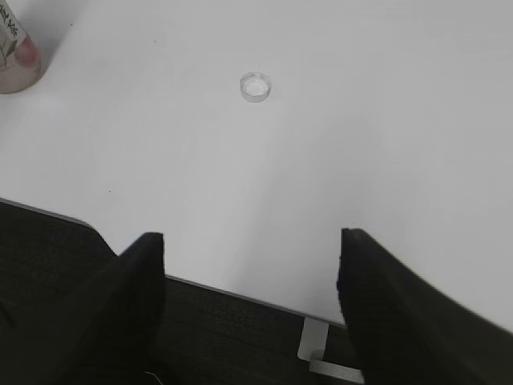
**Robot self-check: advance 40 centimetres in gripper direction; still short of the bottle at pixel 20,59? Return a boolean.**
False

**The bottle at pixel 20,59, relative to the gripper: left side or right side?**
left

